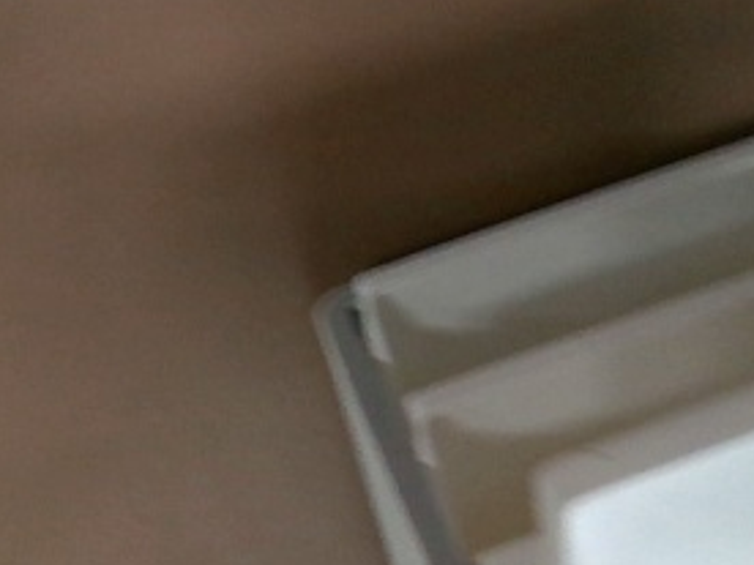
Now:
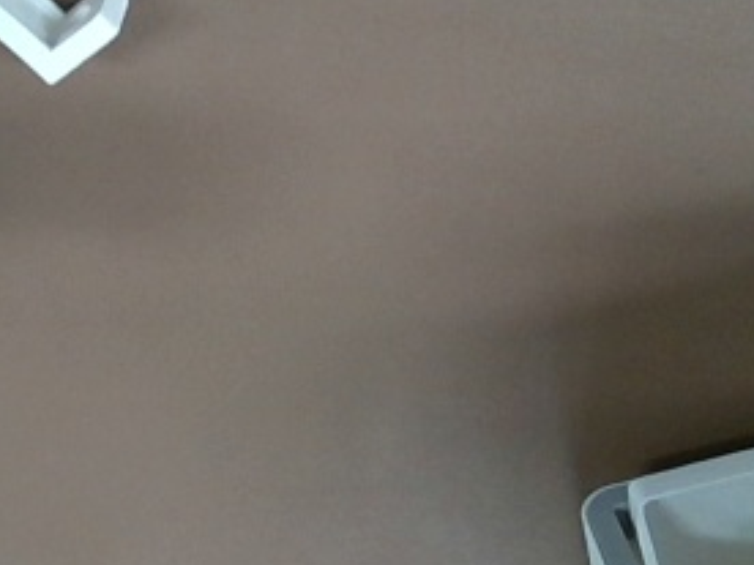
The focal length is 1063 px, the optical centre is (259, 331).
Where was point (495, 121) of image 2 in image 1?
out of view
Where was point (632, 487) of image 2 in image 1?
[359, 285]
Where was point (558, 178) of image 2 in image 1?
out of view
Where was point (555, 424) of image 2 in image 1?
[282, 228]
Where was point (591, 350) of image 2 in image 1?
[305, 149]
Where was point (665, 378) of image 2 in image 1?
[379, 173]
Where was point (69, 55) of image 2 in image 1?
out of view
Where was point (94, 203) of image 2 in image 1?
out of view
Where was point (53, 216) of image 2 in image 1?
out of view
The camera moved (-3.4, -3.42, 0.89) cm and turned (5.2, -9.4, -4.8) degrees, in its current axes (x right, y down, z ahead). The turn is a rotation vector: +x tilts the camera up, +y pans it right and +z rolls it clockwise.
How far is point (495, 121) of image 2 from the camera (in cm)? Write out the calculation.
In image 1: out of view, so can't triangulate
Estimated depth ~ 32.3 cm
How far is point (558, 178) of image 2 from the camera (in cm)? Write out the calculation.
In image 1: out of view, so can't triangulate
Estimated depth ~ 33.6 cm
